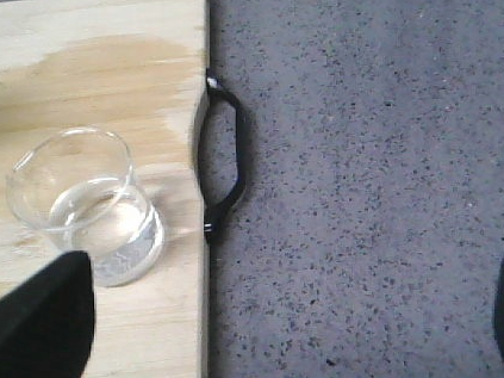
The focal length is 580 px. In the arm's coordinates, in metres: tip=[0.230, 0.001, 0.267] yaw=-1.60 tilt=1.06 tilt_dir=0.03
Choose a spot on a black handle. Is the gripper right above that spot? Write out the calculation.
Black handle: pixel (223, 160)
Where the gripper would land: below the image
Gap right in the image ≈ -0.058 m
Gap up in the image ≈ 0.147 m
Image right, in the arm's axes = (cos(yaw), sin(yaw)) = (cos(-1.60), sin(-1.60)) = (-0.029, -1.000)
Image up, in the arm's axes = (-sin(yaw), cos(yaw)) = (1.000, -0.029)
Move = gap right × image right + gap up × image up = -0.058 × (-0.029, -1.000) + 0.147 × (1.000, -0.029) = (0.149, 0.054) m
New position = tip + move = (0.230, 0.001) + (0.149, 0.054) = (0.379, 0.055) m
Distance to move = √(0.149² + 0.054²) = 0.158 m
Lined up (within 0.02 m)? 0.158 ≥ 0.02, so no
